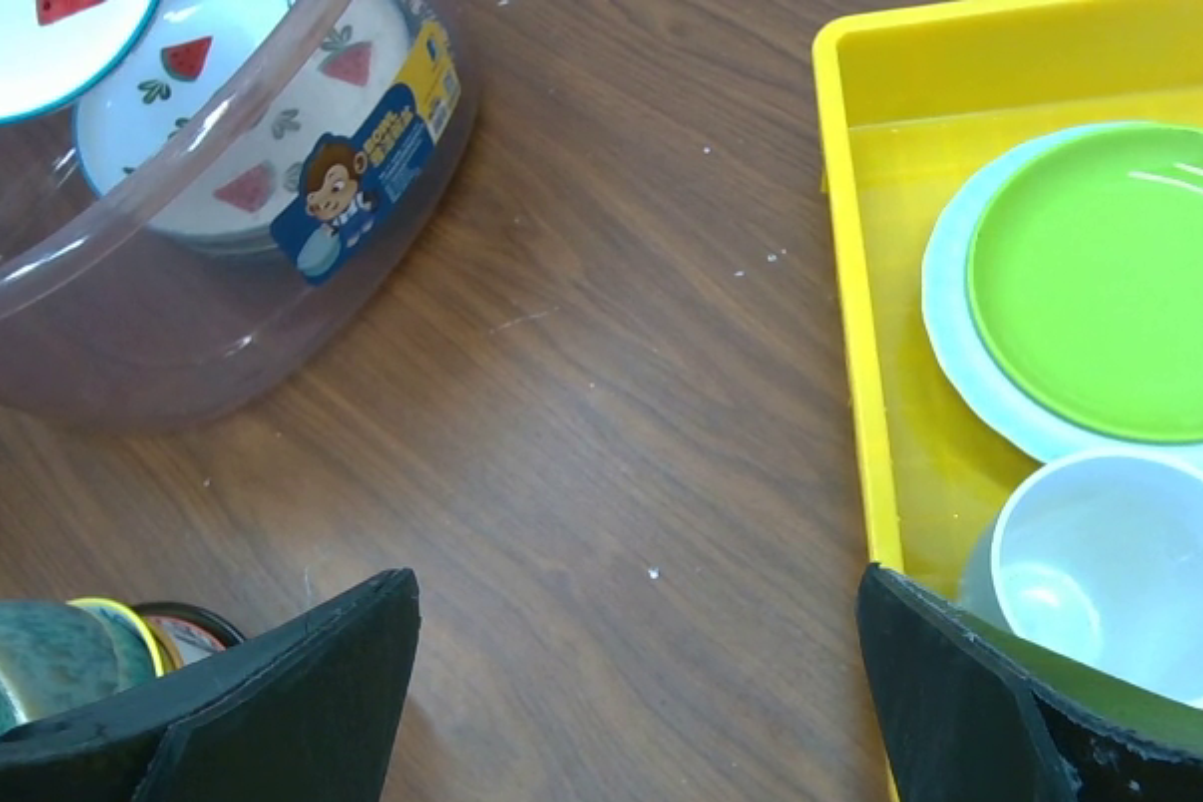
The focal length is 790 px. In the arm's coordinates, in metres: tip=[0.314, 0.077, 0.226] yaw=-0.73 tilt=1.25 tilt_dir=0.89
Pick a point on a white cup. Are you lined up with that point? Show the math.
White cup: pixel (1120, 559)
Spot straight below the gripper: (714, 702)
Error right in the image ≈ 0.159 m
Error up in the image ≈ 0.044 m
Image right, in the arm's axes = (cos(yaw), sin(yaw)) = (cos(-0.73), sin(-0.73)) = (0.745, -0.667)
Image up, in the arm's axes = (-sin(yaw), cos(yaw)) = (0.667, 0.745)
Move = error right * image right + error up * image up = 0.159 * (0.745, -0.667) + 0.044 * (0.667, 0.745) = (0.148, -0.073) m
Target = tip + move = (0.314, 0.077) + (0.148, -0.073) = (0.462, 0.004) m
Length of the move = sqrt(0.148^2 + (-0.073)^2) = 0.165 m
Lined up (within 0.02 m)? 0.165 >= 0.02, so no
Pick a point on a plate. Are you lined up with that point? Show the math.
Plate: pixel (1116, 260)
Spot straight below the gripper: (714, 702)
Error right in the image ≈ 0.186 m
Error up in the image ≈ 0.182 m
Image right, in the arm's axes = (cos(yaw), sin(yaw)) = (cos(-0.73), sin(-0.73)) = (0.745, -0.667)
Image up, in the arm's axes = (-sin(yaw), cos(yaw)) = (0.667, 0.745)
Move = error right * image right + error up * image up = 0.186 * (0.745, -0.667) + 0.182 * (0.667, 0.745) = (0.260, 0.012) m
Target = tip + move = (0.314, 0.077) + (0.260, 0.012) = (0.574, 0.089) m
Length of the move = sqrt(0.260^2 + 0.012^2) = 0.260 m
Lined up (within 0.02 m)? 0.260 >= 0.02, so no
